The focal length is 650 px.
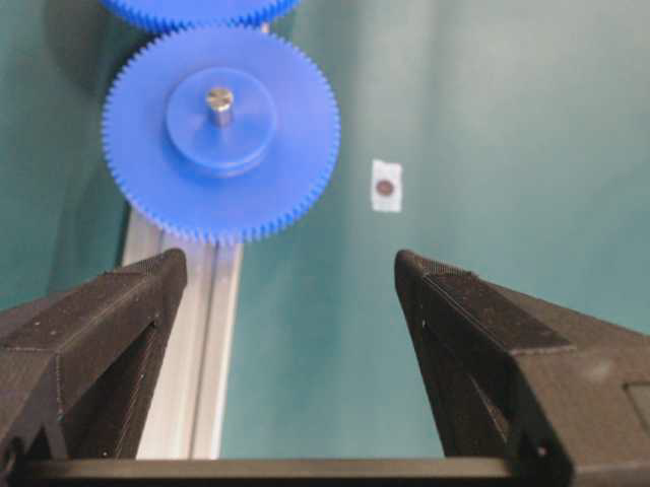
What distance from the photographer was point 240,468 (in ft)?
0.242

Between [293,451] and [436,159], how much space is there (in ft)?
0.635

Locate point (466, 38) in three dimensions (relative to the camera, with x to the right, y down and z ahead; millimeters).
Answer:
(103, -135, 434)

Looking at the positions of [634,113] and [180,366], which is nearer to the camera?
[180,366]

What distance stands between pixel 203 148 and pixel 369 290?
124 millimetres

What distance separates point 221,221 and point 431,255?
13.0 centimetres

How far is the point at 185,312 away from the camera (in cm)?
35.2

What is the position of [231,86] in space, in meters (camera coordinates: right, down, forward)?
(-0.042, -0.079, 0.334)

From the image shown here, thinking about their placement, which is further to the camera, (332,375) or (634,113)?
(634,113)

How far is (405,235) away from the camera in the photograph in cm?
38.4

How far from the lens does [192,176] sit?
32.7 centimetres

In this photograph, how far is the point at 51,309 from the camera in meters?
0.101

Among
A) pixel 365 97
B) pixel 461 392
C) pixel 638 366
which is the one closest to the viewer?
pixel 638 366

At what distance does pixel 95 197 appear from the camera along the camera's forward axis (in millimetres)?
375

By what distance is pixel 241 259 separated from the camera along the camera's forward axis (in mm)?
369

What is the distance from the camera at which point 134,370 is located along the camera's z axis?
127 mm

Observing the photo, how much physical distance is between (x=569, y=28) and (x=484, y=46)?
0.064m

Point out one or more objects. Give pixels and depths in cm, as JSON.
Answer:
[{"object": "shaft", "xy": [220, 105], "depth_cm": 30.9}, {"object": "small gear", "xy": [289, 142], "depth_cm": 33.7}]
